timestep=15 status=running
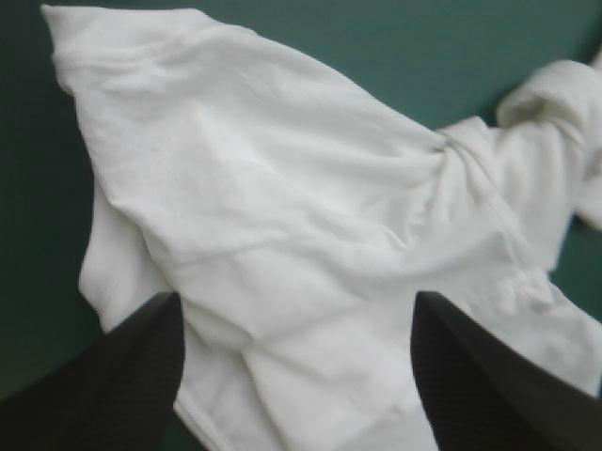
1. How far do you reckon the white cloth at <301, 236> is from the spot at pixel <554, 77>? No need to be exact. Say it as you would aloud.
One hundred ninety millimetres
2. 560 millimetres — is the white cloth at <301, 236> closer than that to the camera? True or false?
True
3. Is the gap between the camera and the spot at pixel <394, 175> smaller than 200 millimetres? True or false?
False
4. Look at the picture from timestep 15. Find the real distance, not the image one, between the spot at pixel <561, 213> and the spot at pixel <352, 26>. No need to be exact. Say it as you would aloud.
One hundred seventy-one millimetres
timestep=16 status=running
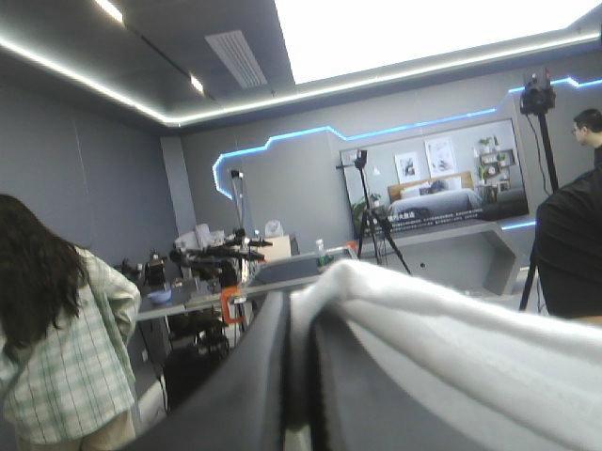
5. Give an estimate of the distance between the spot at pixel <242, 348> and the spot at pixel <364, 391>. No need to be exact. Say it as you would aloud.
Twenty-five millimetres
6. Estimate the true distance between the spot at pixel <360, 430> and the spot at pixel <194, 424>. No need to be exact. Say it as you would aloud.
Twenty-two millimetres
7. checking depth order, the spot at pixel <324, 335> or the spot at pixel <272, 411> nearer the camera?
The spot at pixel <272, 411>
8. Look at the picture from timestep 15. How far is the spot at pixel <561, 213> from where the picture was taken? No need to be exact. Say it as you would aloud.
Two hundred eighty-eight millimetres
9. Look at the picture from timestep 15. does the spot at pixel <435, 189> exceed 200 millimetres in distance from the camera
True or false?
True
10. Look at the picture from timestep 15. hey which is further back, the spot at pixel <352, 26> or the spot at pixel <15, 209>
The spot at pixel <352, 26>
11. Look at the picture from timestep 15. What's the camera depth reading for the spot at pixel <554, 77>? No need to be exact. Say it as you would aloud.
Two hundred ninety-two millimetres
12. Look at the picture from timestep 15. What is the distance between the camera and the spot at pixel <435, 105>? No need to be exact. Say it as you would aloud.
Two hundred eighty-six millimetres
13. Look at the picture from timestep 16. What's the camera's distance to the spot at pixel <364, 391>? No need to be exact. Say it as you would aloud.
Seventy-four millimetres
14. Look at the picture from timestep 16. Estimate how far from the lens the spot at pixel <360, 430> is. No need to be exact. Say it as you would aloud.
Sixty-two millimetres
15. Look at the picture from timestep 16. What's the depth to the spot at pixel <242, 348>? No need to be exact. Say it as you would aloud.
Eighty-eight millimetres
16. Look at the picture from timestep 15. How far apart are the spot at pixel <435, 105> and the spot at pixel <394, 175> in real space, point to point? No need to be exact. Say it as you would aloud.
Fifty-five millimetres
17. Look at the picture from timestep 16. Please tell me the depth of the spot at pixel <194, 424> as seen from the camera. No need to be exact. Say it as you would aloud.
Sixty-four millimetres
